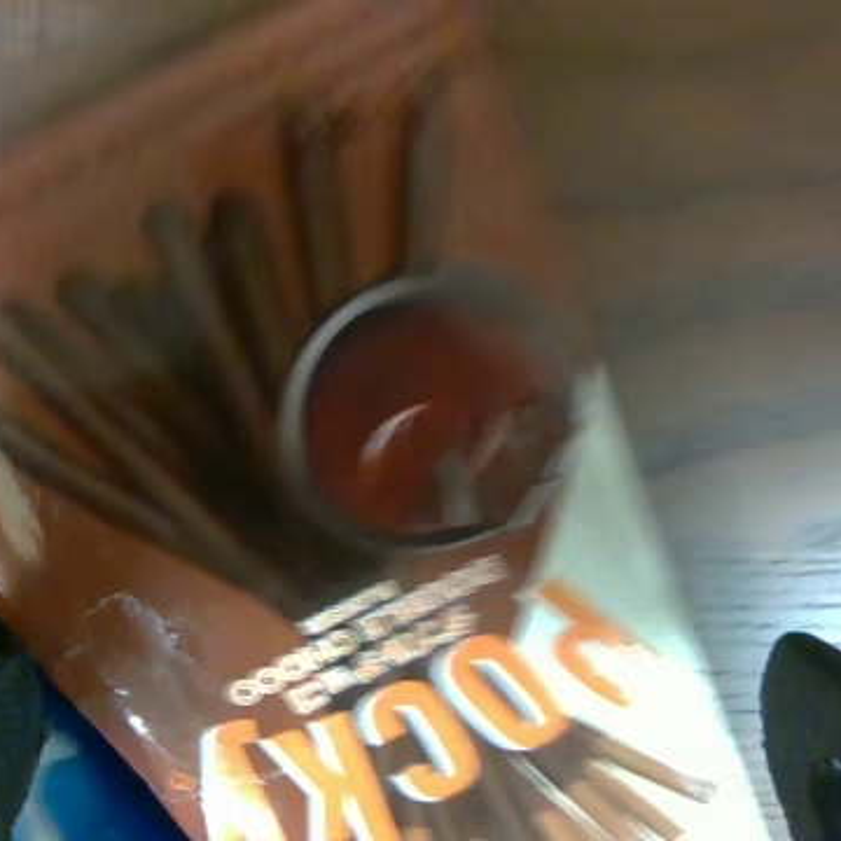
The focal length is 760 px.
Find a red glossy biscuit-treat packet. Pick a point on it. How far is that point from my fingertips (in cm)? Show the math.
Where the fingertips would meet: pixel (386, 695), depth ~ 9.5 cm
Red glossy biscuit-treat packet: pixel (195, 363), depth ~ 7.7 cm
Ahead = object depth - fingertip depth = 7.7 - 9.5 = -1.8 cm
Right of the fingertips ~ -1.9 cm
Down from the fingertips ~ -4.0 cm
Total distance = sqrt(ahead**2 + right**2 + down**2) = sqrt((-1.8)**2 + (-1.9)**2 + (-4.0)**2) = 4.8 cm
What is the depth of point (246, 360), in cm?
7.7
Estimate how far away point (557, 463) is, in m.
0.086
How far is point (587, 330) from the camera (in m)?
0.108
